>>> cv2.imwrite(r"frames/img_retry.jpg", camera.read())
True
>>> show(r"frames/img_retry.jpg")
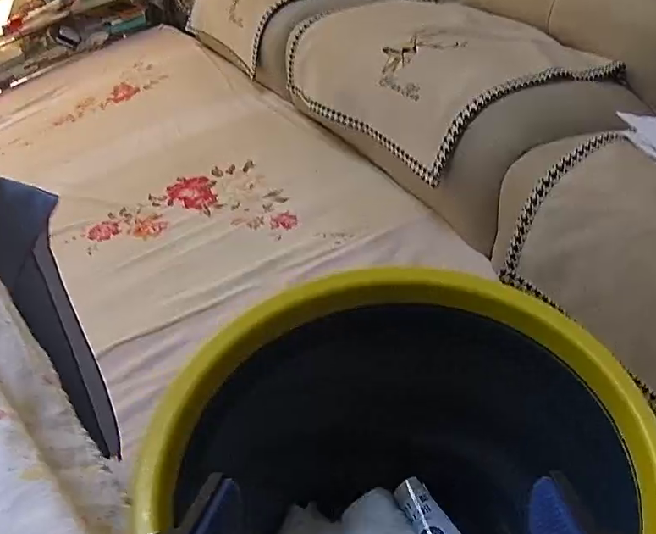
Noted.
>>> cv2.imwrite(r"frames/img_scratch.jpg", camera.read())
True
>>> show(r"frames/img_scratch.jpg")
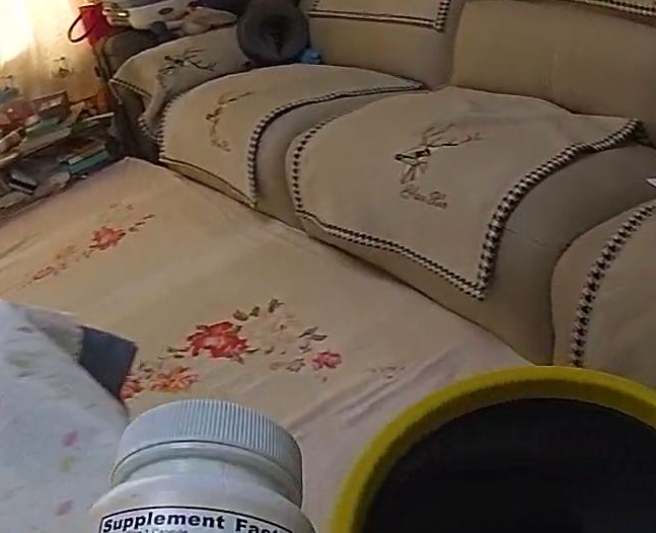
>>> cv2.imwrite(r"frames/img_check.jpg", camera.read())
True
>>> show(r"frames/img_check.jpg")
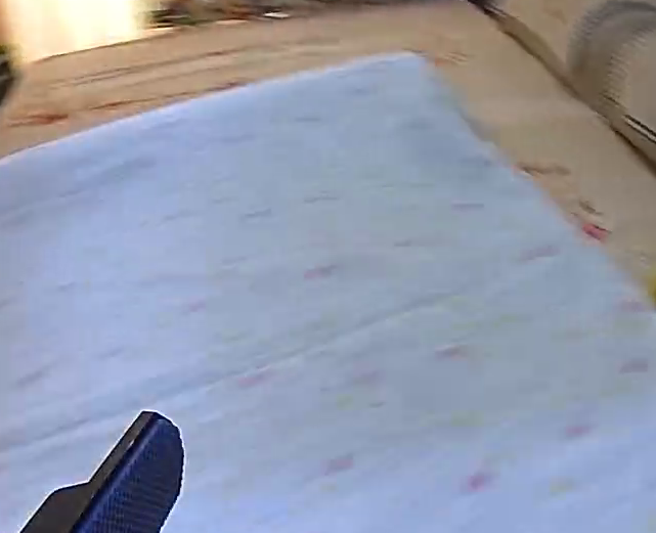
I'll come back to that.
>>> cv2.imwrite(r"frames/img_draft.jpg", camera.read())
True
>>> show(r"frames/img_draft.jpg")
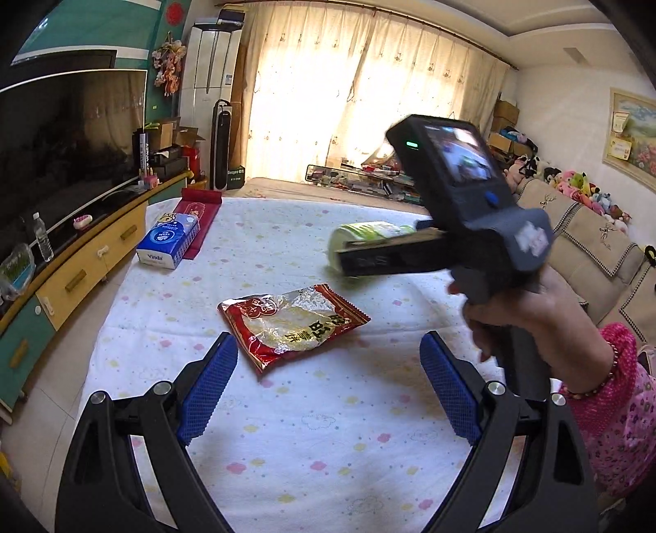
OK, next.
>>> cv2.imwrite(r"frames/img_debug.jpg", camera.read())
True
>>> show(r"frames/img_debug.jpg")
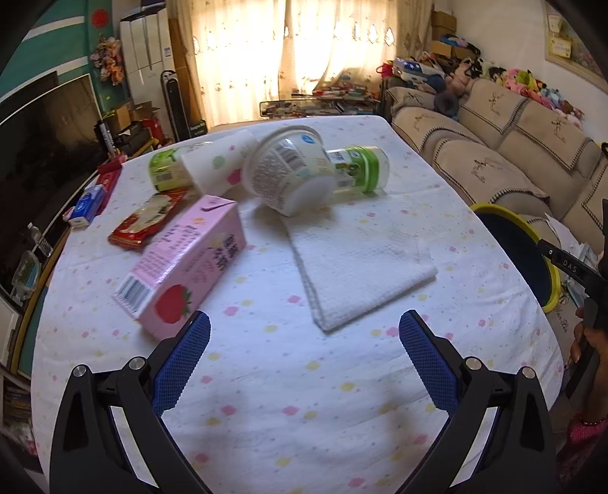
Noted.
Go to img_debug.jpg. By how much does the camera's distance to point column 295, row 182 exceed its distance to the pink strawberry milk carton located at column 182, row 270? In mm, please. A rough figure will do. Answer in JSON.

{"answer_mm": 41}

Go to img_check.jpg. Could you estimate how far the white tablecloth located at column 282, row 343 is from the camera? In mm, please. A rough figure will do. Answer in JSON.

{"answer_mm": 278}

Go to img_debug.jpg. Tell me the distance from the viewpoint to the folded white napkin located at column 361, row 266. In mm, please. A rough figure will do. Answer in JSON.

{"answer_mm": 192}

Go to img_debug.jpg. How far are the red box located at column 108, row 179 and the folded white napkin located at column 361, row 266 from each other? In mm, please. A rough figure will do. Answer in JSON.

{"answer_mm": 455}

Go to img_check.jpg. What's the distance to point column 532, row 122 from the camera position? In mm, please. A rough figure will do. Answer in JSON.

{"answer_mm": 1475}

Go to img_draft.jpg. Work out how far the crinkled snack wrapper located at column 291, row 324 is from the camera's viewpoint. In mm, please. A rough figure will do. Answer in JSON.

{"answer_mm": 200}

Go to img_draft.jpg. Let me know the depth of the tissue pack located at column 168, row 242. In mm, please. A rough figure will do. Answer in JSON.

{"answer_mm": 234}

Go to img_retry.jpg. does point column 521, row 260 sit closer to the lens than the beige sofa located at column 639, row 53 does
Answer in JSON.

{"answer": true}

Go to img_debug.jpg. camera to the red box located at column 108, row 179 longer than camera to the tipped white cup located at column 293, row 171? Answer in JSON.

{"answer": true}

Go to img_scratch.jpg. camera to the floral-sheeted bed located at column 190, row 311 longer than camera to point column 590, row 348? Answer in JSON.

{"answer": true}

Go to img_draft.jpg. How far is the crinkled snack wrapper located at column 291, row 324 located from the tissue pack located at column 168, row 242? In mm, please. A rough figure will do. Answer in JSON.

{"answer_mm": 164}

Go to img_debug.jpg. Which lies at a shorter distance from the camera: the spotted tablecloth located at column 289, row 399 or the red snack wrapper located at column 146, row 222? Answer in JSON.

{"answer": "spotted tablecloth"}

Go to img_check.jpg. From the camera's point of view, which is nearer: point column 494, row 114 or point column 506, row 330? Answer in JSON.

{"answer": "point column 506, row 330"}

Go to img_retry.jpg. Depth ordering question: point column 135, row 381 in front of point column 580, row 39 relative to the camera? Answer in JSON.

{"answer": true}

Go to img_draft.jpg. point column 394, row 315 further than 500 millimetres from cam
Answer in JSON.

{"answer": false}

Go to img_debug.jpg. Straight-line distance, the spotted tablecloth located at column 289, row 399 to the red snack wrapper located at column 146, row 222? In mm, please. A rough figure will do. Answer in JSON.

{"answer_mm": 237}

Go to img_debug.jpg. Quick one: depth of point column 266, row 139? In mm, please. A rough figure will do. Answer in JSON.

{"answer_mm": 190}

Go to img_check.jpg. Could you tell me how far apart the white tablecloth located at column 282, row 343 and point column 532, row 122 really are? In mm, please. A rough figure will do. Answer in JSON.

{"answer_mm": 1364}

